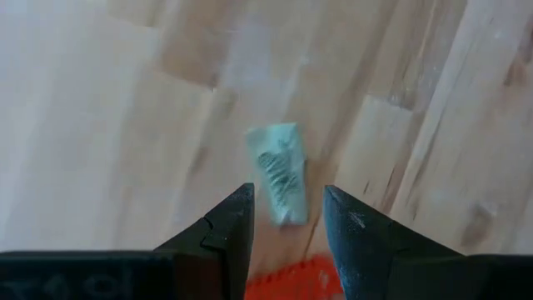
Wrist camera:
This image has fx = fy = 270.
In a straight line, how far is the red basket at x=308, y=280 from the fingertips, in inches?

3.6

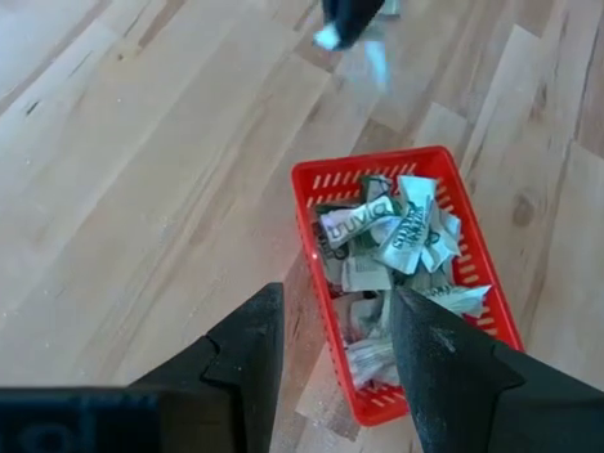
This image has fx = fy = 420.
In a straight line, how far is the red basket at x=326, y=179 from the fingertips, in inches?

6.7

